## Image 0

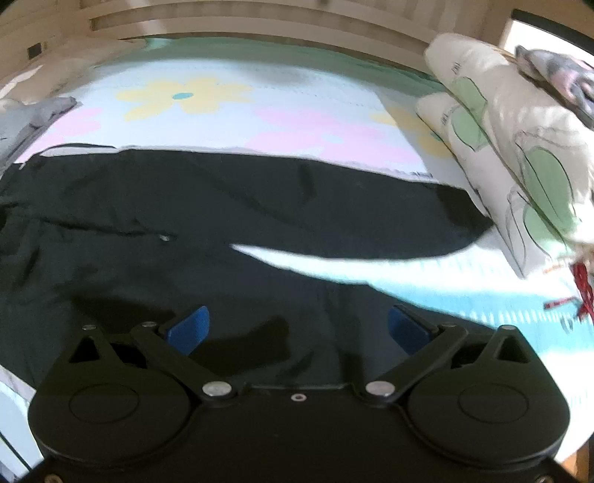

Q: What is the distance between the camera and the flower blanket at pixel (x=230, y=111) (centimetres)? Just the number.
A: 45.5
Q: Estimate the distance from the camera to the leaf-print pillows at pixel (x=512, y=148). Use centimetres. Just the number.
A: 29.6
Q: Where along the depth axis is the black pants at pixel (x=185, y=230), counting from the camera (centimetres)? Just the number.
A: 23.9
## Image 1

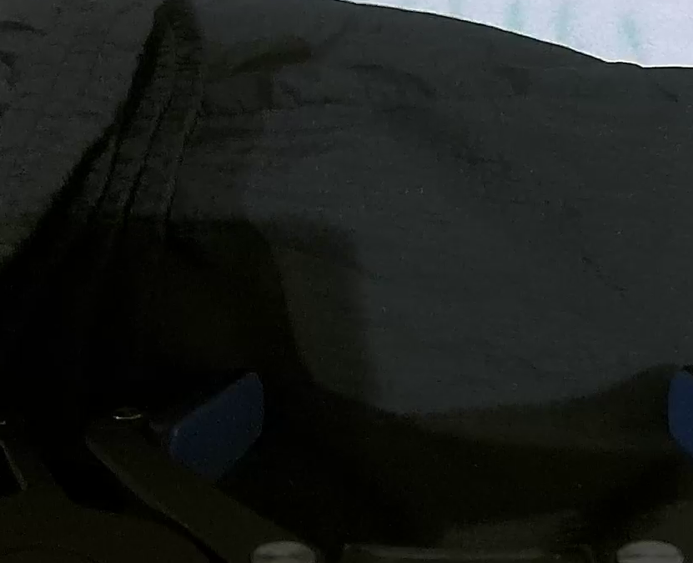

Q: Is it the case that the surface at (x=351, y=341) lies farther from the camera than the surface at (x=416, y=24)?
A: No
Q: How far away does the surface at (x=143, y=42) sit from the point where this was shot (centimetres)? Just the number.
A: 18.5
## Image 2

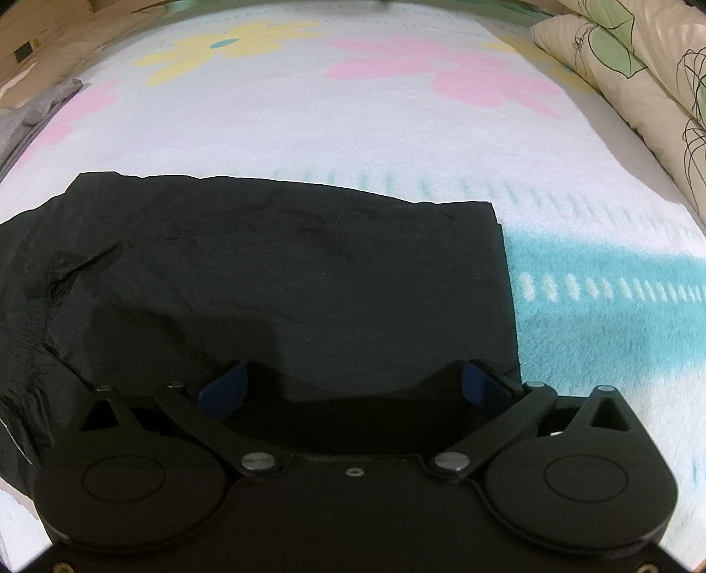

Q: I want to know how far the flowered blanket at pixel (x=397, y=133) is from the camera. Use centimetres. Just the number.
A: 23.6
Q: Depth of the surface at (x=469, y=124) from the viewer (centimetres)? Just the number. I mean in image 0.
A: 41.7
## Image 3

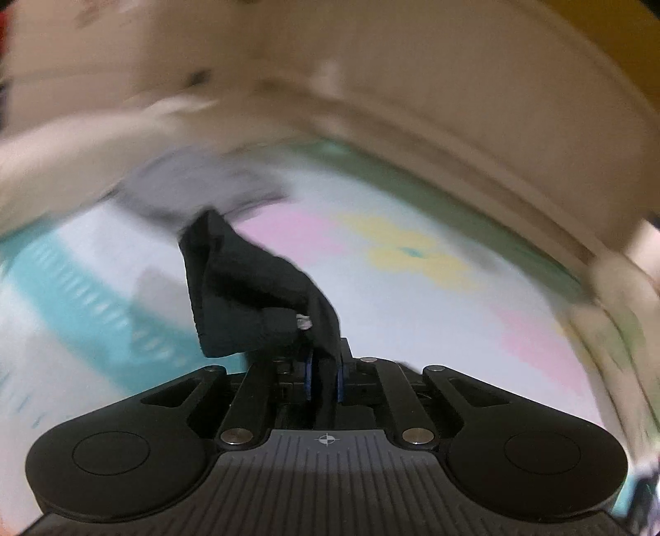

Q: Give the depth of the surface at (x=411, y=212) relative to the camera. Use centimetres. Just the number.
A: 87.3
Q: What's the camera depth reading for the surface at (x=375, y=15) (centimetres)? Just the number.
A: 88.6
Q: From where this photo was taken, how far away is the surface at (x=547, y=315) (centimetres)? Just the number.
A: 68.9
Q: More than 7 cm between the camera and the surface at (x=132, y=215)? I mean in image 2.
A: Yes
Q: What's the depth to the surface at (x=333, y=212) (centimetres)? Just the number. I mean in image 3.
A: 66.1
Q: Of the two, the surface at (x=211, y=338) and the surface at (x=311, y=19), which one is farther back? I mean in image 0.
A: surface at (x=311, y=19)
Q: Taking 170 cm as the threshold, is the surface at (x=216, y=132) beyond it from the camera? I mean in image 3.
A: No
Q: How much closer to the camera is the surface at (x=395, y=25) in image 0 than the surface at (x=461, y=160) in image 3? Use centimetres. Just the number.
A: 27.5
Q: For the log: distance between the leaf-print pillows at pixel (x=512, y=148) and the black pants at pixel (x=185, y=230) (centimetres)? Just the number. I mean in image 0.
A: 42.8
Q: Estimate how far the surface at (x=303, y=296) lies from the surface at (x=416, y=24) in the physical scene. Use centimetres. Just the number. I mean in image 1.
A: 8.6
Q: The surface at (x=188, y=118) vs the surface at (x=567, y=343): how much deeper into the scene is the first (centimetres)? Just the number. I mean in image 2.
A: 9.9
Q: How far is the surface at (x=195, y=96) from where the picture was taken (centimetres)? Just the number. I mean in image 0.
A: 48.6
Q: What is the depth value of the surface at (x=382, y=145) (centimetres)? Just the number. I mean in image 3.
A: 110.1
